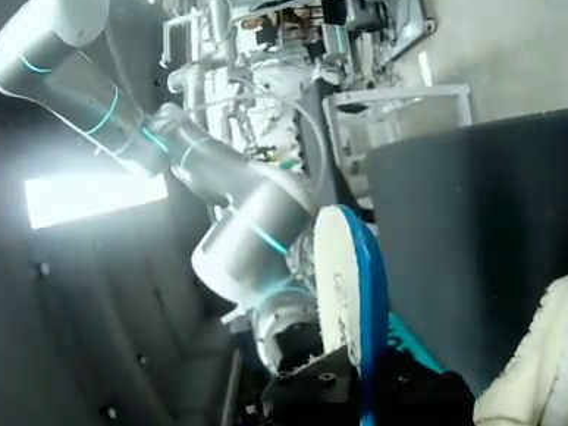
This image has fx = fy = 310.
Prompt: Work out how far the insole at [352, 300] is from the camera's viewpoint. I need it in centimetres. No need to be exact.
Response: 10 cm

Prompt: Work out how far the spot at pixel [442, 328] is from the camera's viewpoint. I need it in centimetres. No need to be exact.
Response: 40 cm

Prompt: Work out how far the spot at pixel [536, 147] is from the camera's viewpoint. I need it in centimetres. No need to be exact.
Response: 16 cm

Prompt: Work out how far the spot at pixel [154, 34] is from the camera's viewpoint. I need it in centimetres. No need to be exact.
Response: 400 cm

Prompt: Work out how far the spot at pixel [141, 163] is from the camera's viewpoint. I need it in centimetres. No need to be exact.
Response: 53 cm

